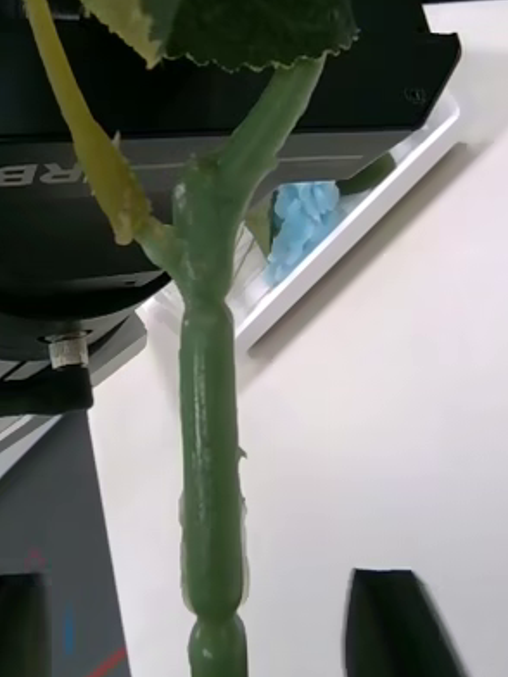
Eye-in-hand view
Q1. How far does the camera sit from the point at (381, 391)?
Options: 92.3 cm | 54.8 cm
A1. 54.8 cm

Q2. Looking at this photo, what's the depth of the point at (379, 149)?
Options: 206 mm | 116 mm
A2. 116 mm

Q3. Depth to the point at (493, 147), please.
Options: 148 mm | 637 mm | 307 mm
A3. 637 mm

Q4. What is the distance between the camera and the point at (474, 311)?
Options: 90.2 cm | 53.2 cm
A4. 53.2 cm

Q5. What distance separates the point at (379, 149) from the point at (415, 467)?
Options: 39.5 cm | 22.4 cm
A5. 39.5 cm

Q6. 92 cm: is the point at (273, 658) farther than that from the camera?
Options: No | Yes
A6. No

